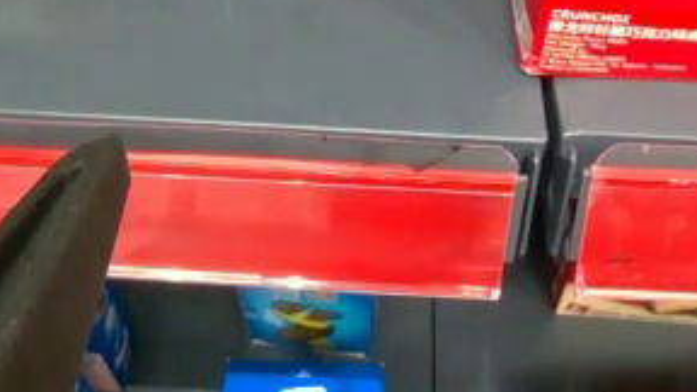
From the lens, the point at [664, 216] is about two hundred twelve millimetres away.
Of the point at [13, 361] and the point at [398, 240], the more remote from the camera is the point at [398, 240].
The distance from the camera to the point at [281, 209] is two hundred twenty-two millimetres.
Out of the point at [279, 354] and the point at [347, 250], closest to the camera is the point at [347, 250].
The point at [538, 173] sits two hundred fifteen millimetres from the camera.
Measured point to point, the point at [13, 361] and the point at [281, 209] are one hundred forty-one millimetres apart.
